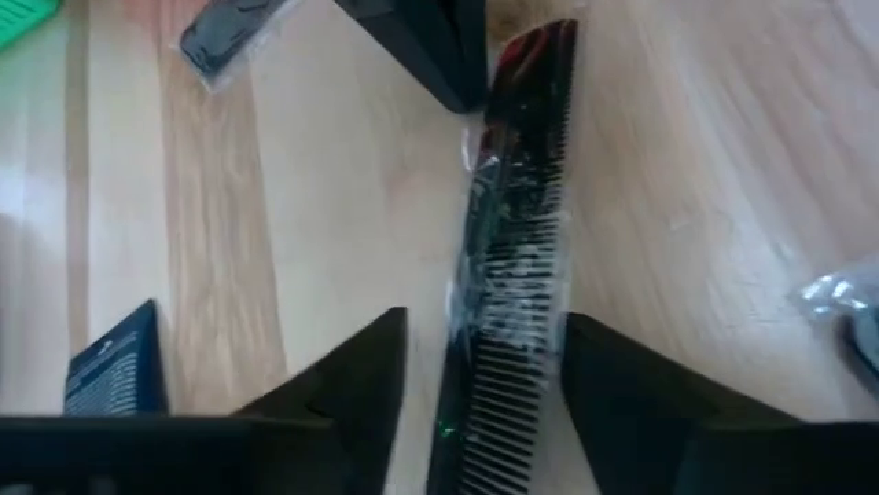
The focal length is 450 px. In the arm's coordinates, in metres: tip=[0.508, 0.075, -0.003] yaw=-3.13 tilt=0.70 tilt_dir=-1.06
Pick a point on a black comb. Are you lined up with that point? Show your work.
Black comb: pixel (508, 290)
Where the gripper would land if lowered straight down: (487, 325)
Error right in the image ~ 0.006 m
Error up in the image ~ 0.009 m
Image right, in the arm's axes = (cos(yaw), sin(yaw)) = (cos(-3.13), sin(-3.13)) = (-1.000, -0.012)
Image up, in the arm's axes = (-sin(yaw), cos(yaw)) = (0.012, -1.000)
Move = error right * image right + error up * image up = 0.006 * (-1.000, -0.012) + 0.009 * (0.012, -1.000) = (-0.006, -0.009) m
New position = tip + move = (0.508, 0.075) + (-0.006, -0.009) = (0.502, 0.066) m
Length of the move = sqrt((-0.006)**2 + (-0.009)**2) = 0.011 m
Lined up (within 0.02 m)? 0.011 < 0.02, so yes
